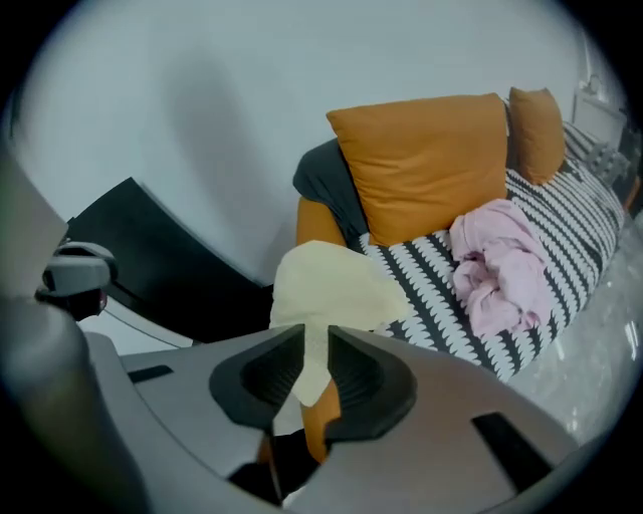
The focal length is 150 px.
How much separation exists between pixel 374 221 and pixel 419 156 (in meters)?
0.196

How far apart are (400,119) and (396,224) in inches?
9.60

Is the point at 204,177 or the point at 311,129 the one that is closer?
the point at 311,129

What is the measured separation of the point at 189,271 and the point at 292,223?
47.6 centimetres

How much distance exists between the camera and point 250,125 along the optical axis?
14.05 inches

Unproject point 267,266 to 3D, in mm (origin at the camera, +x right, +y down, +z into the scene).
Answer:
(-275, 76, 806)

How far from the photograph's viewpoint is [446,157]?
241 mm

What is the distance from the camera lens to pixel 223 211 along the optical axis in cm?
54.0

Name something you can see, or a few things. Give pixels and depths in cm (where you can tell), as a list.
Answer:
- pink cloth (502, 266)
- cream cloth (327, 285): 21.7 cm

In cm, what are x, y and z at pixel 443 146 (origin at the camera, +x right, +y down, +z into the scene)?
(26.9, -22.9, 23.0)

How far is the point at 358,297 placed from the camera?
0.643 ft

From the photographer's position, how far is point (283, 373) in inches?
2.79

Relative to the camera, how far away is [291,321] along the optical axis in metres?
0.195

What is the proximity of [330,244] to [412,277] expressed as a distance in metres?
0.222

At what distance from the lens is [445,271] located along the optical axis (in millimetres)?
292

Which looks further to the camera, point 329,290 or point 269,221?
point 269,221

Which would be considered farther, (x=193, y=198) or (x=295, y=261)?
(x=193, y=198)

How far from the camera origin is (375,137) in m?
0.258
